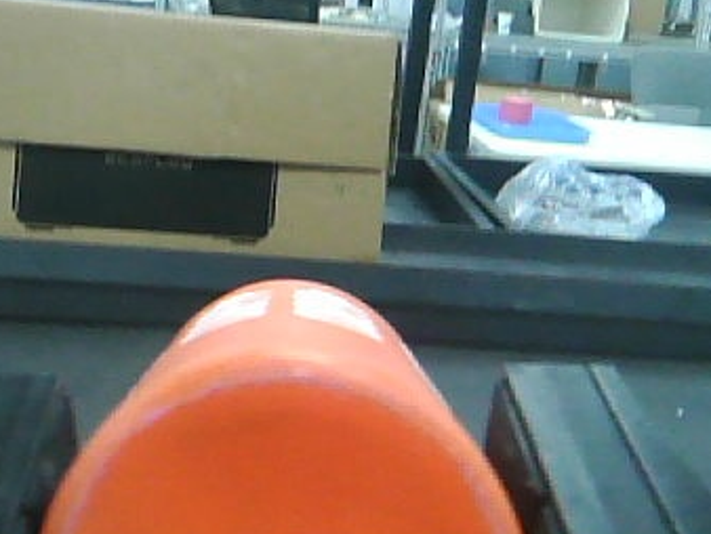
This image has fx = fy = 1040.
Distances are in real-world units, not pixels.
**Point x=707, y=522 is how far from point x=518, y=488?**
0.6 inches

**I'd like the distance from the camera to point x=518, y=488.
A. 3.7 inches B. 2.2 inches**
A

**What is the range offset of point x=348, y=307 behind point x=707, y=522?
A. 0.6 inches B. 1.2 inches**
B

**Where along the depth axis is point x=691, y=371, counting from the camera?
A. 73.5 inches B. 130.8 inches C. 41.3 inches**
C

**Measure how far point x=32, y=83 and point x=691, y=371 are from each other.
A. 26.4 inches B. 14.9 inches C. 4.7 inches D. 8.4 inches**
A

